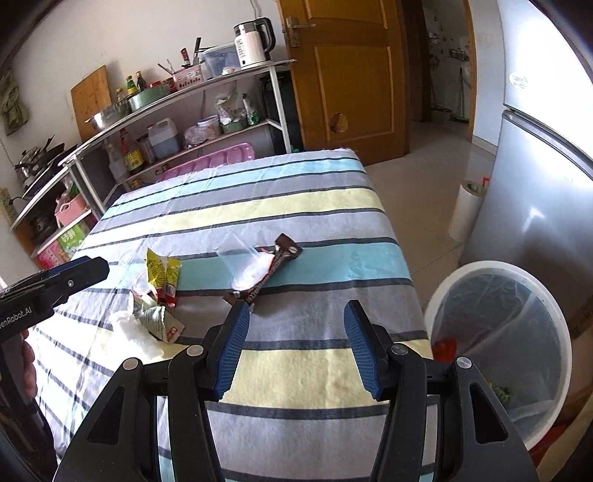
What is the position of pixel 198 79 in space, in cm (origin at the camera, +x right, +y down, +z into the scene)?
(-47.0, -82.2, 80.6)

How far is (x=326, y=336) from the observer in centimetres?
15.8

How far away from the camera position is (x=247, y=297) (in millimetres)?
180

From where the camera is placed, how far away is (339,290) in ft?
0.607

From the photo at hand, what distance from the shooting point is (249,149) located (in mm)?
1016

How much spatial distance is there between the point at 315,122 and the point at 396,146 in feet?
2.147

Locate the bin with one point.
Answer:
(496, 345)

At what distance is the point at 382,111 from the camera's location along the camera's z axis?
1.169m

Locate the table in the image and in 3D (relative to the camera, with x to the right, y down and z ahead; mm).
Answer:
(315, 375), at (14, 86, 139)

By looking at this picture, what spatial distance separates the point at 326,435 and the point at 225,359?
92 millimetres

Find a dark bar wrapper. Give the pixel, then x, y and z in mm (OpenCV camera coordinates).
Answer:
(274, 266), at (-17, 15, 194)

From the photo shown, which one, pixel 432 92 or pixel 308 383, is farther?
pixel 432 92

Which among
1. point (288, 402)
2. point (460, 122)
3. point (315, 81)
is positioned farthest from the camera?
point (460, 122)

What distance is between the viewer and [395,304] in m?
0.166

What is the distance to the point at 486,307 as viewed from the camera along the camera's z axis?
241mm

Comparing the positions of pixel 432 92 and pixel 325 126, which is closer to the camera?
pixel 325 126

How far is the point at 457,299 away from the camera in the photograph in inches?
9.43

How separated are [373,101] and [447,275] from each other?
1.070 m

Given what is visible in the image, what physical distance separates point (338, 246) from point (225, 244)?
0.410 ft

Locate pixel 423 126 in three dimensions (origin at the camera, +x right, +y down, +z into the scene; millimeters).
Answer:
(1462, -1400, 2019)
